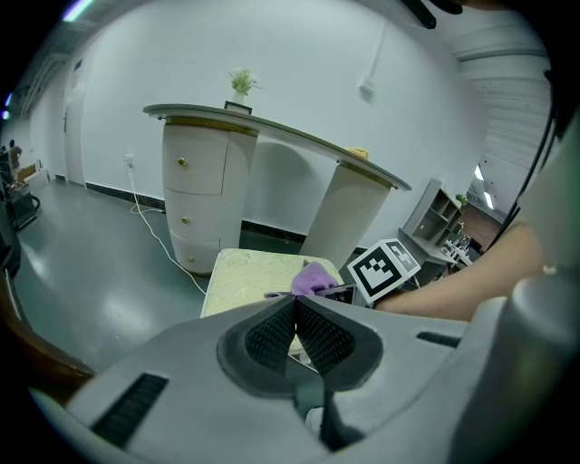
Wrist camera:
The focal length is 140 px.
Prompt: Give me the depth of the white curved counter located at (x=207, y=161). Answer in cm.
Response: 38.4 cm

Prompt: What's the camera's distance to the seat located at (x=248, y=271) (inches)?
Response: 11.9 in

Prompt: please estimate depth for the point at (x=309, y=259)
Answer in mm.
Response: 406 mm

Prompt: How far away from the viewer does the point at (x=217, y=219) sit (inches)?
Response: 21.0 in

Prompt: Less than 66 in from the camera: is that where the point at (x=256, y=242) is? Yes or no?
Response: yes

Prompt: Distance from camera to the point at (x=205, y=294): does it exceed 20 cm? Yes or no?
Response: yes

